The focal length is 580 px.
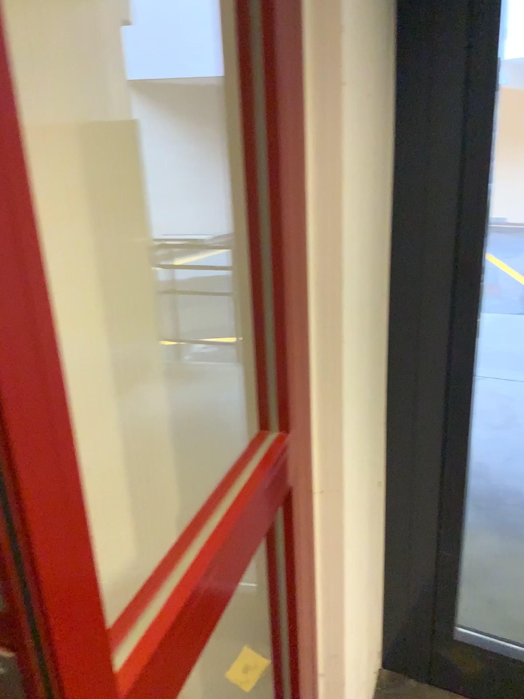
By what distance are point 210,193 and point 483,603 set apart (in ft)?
5.79

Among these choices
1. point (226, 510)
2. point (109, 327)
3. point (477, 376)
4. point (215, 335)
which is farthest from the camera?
point (477, 376)

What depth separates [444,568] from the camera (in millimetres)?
1552

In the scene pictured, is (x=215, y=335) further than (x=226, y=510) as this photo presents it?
Yes

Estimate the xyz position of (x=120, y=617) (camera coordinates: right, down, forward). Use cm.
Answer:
(-14, 28, 59)

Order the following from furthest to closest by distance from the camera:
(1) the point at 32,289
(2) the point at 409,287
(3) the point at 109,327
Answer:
(2) the point at 409,287, (3) the point at 109,327, (1) the point at 32,289

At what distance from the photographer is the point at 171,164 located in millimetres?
988

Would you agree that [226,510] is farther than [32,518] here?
Yes

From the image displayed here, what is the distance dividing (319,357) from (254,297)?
20 cm

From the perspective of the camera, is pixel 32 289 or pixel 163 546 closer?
pixel 32 289

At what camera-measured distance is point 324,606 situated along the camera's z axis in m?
1.16

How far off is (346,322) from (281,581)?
1.54 feet

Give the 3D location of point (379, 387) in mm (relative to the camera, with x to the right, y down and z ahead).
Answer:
(285, 111, 1396)

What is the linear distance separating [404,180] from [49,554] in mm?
1147

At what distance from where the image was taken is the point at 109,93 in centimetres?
109

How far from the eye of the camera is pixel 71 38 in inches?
42.3

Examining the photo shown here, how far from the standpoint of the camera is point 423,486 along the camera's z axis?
151 cm

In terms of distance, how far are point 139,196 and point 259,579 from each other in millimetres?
766

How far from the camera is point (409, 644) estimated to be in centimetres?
169

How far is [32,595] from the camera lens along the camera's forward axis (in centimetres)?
38

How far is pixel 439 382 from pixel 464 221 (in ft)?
1.26

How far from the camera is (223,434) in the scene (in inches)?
44.7

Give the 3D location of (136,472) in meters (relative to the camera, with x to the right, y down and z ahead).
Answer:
(-0.29, 0.31, 1.37)
